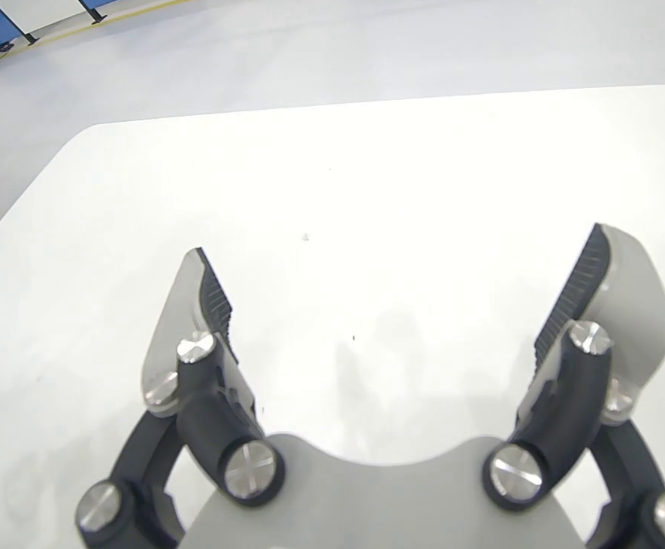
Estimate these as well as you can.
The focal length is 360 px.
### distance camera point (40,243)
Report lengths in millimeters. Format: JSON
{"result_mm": 485}

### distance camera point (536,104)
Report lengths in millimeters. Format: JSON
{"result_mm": 302}

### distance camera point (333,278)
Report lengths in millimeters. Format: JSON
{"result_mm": 297}

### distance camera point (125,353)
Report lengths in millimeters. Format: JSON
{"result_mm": 341}

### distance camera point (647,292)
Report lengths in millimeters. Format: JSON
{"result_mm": 69}

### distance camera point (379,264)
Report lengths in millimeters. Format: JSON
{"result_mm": 286}

